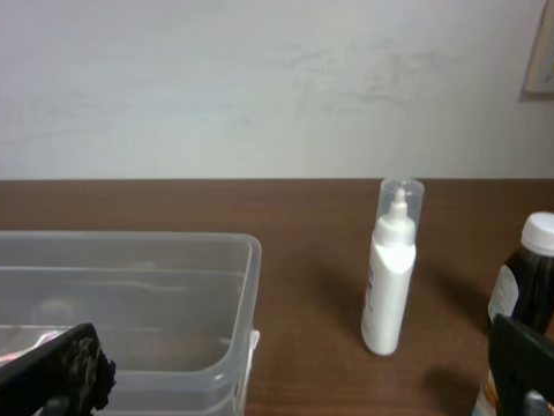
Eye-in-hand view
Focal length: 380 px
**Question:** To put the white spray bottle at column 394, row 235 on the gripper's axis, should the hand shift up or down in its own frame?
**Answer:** down

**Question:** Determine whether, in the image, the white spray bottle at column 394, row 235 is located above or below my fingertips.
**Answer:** above

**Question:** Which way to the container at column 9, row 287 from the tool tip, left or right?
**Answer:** left

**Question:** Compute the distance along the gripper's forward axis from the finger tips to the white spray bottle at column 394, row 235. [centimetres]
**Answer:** 15.7 centimetres

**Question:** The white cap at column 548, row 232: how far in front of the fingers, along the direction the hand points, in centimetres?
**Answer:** 16.1 centimetres

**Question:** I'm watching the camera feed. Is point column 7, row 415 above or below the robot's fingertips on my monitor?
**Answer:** below

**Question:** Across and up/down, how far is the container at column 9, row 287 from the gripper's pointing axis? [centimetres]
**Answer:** 23.2 centimetres to the left, 12.3 centimetres down

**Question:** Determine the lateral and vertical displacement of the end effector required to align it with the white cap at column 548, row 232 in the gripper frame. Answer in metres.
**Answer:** 0.190 metres to the right, 0.055 metres down

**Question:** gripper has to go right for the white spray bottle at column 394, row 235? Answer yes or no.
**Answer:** yes

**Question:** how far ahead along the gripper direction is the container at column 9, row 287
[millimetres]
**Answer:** 187 millimetres

